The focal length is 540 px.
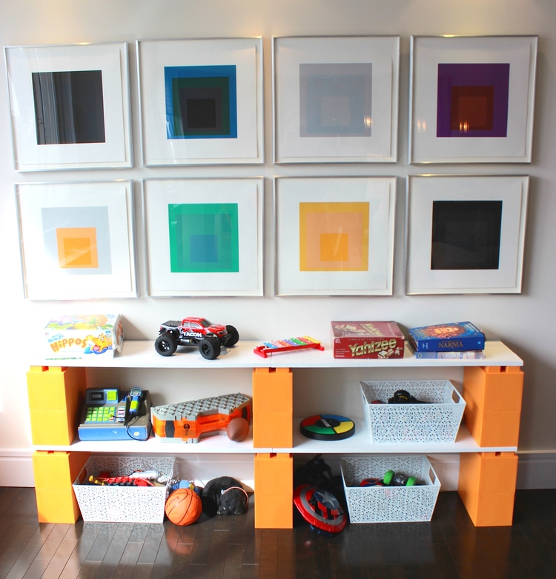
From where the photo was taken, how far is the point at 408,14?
216 cm

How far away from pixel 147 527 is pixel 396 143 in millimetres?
1904

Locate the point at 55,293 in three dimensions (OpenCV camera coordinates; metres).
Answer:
(-0.98, 0.02, 2.40)

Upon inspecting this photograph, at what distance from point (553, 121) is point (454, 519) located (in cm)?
172

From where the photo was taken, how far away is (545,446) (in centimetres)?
250

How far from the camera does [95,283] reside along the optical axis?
7.84ft

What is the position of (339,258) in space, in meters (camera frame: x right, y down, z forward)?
(0.26, -0.13, 2.33)

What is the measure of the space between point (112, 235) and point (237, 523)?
1338mm

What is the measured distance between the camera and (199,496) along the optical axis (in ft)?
7.82

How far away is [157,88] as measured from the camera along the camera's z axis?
7.30 feet

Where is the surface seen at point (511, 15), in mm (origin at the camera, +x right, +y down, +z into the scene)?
(930, -1096, 2162)

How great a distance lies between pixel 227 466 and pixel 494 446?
116 centimetres

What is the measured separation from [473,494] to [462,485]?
0.53ft

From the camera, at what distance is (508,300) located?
93.6 inches

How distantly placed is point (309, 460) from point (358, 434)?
12.0 inches

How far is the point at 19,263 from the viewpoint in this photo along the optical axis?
2385mm

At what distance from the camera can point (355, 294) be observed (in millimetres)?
2352

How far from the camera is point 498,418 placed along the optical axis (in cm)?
219
